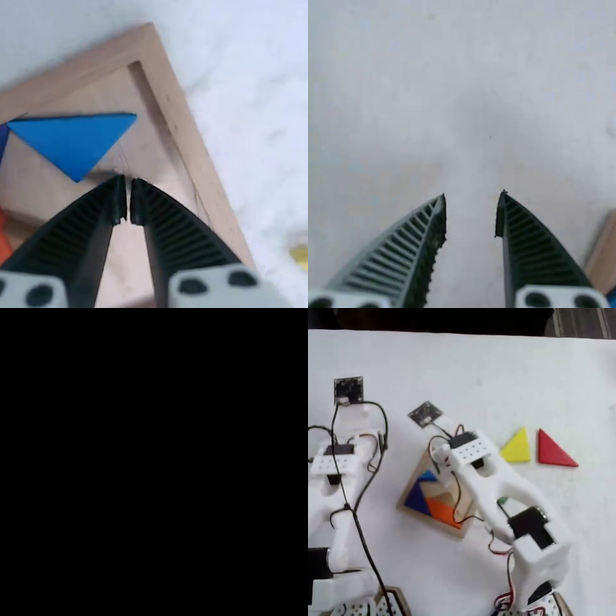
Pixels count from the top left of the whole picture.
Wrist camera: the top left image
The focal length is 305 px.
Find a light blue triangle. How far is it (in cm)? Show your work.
Pixel: (72, 140)
Edge pixels: (71, 116), (75, 181)
Size in pixels = √((75 - 71)² + (181 - 116)²) = 65 px
True size ≈ 2.8 cm
Depth = focal length · true size / size in pixels = 305 · 2.8 / 65 = 13.1 cm
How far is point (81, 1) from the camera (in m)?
0.12
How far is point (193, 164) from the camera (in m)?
0.13
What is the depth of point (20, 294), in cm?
7.2
